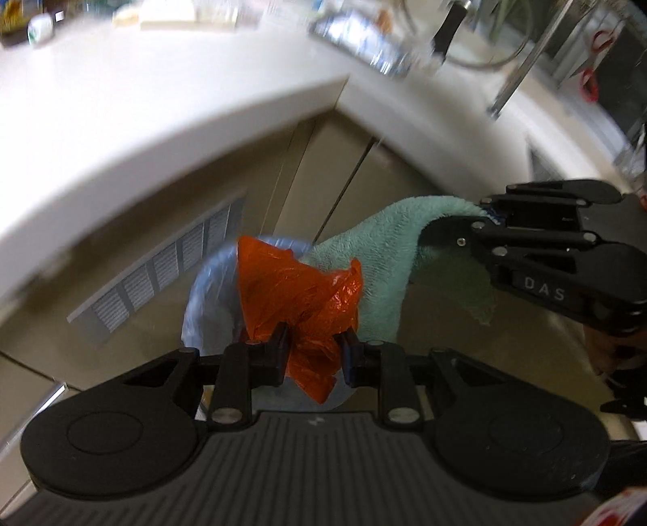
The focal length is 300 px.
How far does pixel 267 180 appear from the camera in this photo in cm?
34.2

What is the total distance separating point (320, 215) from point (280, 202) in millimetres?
63

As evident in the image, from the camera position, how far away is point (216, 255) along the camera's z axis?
1.212ft

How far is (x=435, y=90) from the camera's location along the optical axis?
343mm

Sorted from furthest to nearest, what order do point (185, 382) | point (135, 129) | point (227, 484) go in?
1. point (135, 129)
2. point (185, 382)
3. point (227, 484)

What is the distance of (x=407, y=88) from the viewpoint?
0.974 ft

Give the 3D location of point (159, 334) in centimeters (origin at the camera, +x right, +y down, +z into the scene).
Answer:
(-21.7, 11.0, 36.9)

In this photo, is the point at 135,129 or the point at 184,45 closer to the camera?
the point at 135,129

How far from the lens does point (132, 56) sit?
177mm

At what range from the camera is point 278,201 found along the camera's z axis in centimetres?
41.5

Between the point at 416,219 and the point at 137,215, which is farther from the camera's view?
the point at 137,215

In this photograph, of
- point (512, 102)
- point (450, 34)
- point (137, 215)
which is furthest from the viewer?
point (512, 102)

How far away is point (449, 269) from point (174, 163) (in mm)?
171

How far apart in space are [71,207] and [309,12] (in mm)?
375

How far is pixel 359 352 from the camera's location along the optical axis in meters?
0.101

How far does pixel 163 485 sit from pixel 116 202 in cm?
14.5

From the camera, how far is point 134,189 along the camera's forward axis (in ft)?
0.465

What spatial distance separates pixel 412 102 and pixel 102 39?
0.336 m

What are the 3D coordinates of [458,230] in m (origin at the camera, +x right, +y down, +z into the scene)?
(0.078, -0.014, 0.152)

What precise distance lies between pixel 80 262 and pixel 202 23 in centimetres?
26.3

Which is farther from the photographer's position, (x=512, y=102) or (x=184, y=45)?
(x=512, y=102)

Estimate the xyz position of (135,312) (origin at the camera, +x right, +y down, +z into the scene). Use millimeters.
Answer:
(-197, 63, 285)

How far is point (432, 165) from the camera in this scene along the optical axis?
0.843ft
